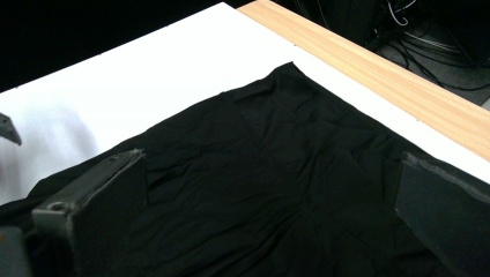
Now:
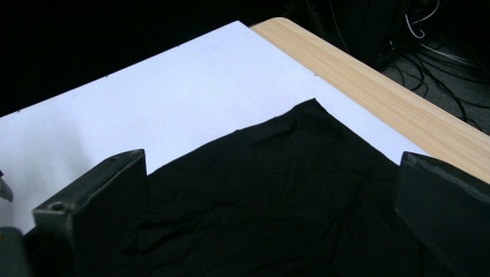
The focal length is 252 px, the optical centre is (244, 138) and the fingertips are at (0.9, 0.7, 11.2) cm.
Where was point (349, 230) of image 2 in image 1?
[322, 166]
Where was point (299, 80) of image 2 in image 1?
[280, 49]
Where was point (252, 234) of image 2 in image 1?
[236, 174]
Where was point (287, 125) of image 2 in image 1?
[267, 85]
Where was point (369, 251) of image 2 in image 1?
[339, 181]
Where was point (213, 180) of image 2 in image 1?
[201, 133]
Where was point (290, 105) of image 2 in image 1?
[271, 70]
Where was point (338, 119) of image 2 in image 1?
[312, 79]
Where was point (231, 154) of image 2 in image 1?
[217, 111]
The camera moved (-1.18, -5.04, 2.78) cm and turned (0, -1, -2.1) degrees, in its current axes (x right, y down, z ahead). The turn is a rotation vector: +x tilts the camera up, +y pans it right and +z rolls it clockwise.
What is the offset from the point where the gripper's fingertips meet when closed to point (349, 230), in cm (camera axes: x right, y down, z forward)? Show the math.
Match in image 1: (322, 166)
Lens distortion: small
Corrected for the turn = (322, 166) rotated by (0, 1, 2.1) degrees = (326, 169)
Shift in y = 169 - 230 = -61 px
Pixels from centre = 169 - 138 = 31 px
Depth = (focal length * move down - pixels from centre * move ahead) / shift = (252 * (-5.04) - 31 * 2.78) / (-61) = (-1270.08 - 86.18) / (-61) = -1356.26 / (-61) = 22.2 cm
Right of the camera = (x - centre x) * depth / focal length = (349 - 244) * 22.2 / 252 = 9.2 cm
Down from the camera = (y - centre y) * depth / focal length = (230 - 138) * 22.2 / 252 = 8.1 cm
Offset = (right, down, depth) - fingertips = (9.2, 8.1, 22.2) - (0.9, 0.7, 11.2) = (8.3, 7.4, 11.0) cm
Would the fingertips close on that exact spot? no
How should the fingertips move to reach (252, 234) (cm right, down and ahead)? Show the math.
Match in image 1: (236, 174)
Lens distortion: small
Corrected for the turn = (236, 174) rotated by (0, 1, 2.1) degrees = (239, 174)
Shift in y = 174 - 234 = -60 px
Pixels from centre = 174 - 138 = 36 px
Depth = (focal length * move down - pixels from centre * move ahead) / shift = (252 * (-5.04) - 36 * 2.78) / (-60) = (-1270.08 - 100.08) / (-60) = -1370.16 / (-60) = 22.8 cm
Right of the camera = (x - centre x) * depth / focal length = (252 - 244) * 22.8 / 252 = 0.7 cm
Down from the camera = (y - centre y) * depth / focal length = (234 - 138) * 22.8 / 252 = 8.7 cm
Offset = (right, down, depth) - fingertips = (0.7, 8.7, 22.8) - (0.9, 0.7, 11.2) = (-0.2, 8.0, 11.6) cm
Would the fingertips close on that exact spot? no
